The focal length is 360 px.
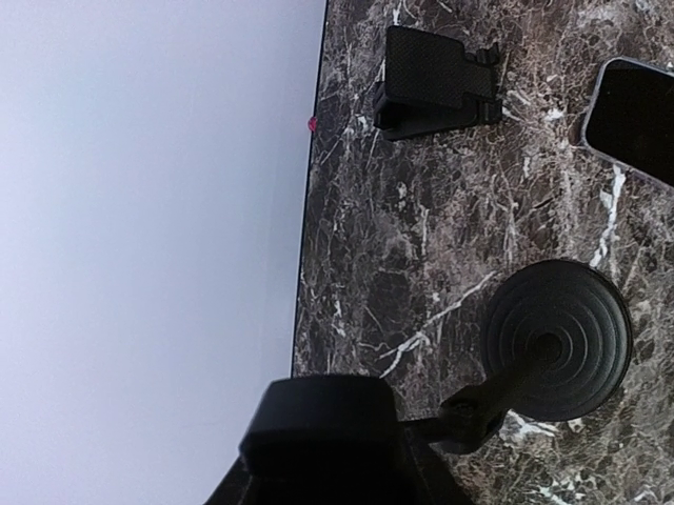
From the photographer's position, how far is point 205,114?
419 millimetres

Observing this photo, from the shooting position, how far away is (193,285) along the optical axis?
438mm

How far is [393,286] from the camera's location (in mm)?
353

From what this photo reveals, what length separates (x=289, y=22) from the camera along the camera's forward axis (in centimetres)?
46.6

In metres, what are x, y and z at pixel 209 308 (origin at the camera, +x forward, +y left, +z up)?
(0.454, 0.157, -0.073)

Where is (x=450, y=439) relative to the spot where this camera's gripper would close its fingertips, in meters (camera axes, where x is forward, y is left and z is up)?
(0.012, -0.038, -0.008)

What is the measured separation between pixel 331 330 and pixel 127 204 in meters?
0.29

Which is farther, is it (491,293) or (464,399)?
(491,293)

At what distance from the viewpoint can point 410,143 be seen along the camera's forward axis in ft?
1.11

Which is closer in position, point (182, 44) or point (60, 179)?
point (60, 179)

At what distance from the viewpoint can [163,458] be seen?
430 mm

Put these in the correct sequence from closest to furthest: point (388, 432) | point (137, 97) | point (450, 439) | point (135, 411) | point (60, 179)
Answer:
point (388, 432) < point (450, 439) < point (60, 179) < point (137, 97) < point (135, 411)

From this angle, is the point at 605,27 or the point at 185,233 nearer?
the point at 605,27

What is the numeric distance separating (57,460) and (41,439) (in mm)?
40

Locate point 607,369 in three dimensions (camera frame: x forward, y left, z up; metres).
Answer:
(0.169, -0.172, -0.072)

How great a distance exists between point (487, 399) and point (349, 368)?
30.2 cm

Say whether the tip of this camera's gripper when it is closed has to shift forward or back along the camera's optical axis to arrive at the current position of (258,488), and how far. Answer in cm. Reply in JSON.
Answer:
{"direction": "back", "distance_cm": 2.7}

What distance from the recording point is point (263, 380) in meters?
0.51

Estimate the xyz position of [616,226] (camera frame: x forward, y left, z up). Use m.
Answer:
(0.185, -0.190, 0.018)

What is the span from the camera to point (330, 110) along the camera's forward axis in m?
0.45

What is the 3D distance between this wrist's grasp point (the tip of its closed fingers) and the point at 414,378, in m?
0.25

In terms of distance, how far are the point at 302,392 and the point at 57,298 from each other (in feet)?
1.34

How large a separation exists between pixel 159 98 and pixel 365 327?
0.37 meters

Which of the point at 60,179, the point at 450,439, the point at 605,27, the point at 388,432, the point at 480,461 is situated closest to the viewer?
the point at 388,432

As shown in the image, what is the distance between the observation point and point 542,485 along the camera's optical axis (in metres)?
0.21

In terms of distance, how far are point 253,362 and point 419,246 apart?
1.007 feet

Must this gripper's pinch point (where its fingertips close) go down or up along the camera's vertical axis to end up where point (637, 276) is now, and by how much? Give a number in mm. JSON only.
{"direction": "up", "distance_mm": 39}
